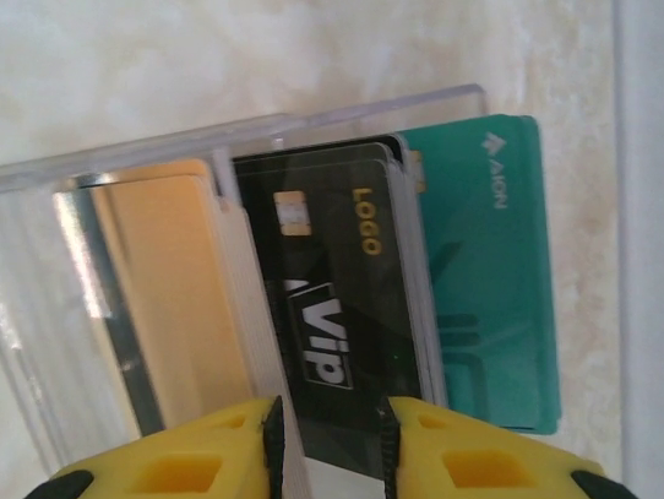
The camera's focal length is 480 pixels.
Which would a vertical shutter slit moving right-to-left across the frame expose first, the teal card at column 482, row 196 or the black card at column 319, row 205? the teal card
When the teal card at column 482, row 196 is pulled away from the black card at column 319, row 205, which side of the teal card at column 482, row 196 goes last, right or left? left
